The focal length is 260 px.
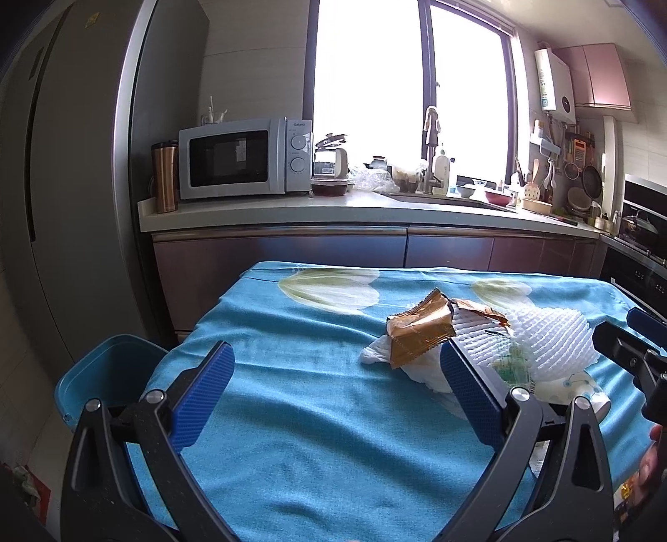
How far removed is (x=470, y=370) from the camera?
0.277ft

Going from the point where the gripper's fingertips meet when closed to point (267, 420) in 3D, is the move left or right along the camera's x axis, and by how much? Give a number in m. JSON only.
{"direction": "left", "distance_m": 0.054}

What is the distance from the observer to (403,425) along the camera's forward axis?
0.578 ft

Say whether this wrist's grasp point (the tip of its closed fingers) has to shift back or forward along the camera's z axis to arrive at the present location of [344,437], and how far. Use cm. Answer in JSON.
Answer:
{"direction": "forward", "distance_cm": 3.2}

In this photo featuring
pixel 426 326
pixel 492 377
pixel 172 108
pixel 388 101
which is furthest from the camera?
pixel 388 101

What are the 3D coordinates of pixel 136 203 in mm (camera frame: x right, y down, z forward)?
(-554, -183, 538)

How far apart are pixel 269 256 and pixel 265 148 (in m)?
0.339

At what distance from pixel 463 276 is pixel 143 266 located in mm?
799

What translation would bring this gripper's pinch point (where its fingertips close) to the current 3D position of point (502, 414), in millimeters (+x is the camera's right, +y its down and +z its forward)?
(53, 11, -71)

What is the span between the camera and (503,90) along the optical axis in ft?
3.837

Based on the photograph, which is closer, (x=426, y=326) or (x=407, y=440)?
(x=407, y=440)

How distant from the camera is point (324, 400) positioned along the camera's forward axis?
202 millimetres

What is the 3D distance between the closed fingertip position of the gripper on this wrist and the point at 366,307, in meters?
0.223

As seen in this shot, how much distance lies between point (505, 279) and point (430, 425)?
358 mm

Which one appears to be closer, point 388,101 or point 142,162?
point 142,162

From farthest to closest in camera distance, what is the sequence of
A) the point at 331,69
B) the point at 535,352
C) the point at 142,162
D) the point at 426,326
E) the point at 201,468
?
the point at 331,69 > the point at 142,162 > the point at 426,326 > the point at 535,352 > the point at 201,468

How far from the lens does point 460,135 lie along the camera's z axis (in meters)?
1.281

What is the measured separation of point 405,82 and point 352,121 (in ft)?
1.346

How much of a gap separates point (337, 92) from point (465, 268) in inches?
41.32

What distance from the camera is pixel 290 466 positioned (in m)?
0.140

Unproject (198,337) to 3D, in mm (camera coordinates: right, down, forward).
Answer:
(-160, 78, 261)

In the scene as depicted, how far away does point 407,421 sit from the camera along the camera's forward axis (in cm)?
18.0

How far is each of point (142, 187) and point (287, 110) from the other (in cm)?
73.8

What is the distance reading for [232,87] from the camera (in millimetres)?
892

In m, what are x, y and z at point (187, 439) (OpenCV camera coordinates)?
(-0.050, 0.058, 0.062)

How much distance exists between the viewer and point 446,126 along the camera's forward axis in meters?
1.250

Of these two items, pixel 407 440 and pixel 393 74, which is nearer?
pixel 407 440
